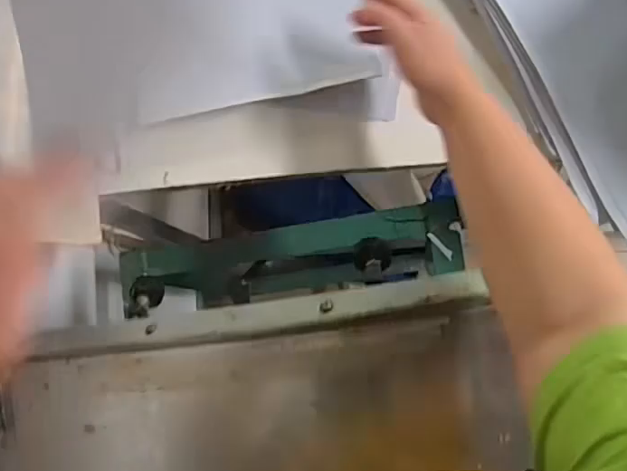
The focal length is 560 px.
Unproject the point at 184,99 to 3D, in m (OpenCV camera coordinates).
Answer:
(-0.140, -0.150, 0.590)

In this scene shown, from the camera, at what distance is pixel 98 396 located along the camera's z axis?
510 millimetres

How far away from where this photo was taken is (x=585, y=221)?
0.34m

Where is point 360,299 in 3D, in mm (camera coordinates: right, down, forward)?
(41, 56, 489)

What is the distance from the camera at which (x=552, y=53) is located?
497 mm

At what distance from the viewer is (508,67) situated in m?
0.53

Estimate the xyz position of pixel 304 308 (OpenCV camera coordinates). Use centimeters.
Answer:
(-0.8, 6.5, 49.3)

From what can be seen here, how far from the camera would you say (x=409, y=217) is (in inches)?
27.24

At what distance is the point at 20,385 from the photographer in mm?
531

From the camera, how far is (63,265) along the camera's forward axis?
30.27 inches

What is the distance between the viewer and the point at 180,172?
1.940 feet

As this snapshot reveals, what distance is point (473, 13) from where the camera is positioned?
21.89 inches
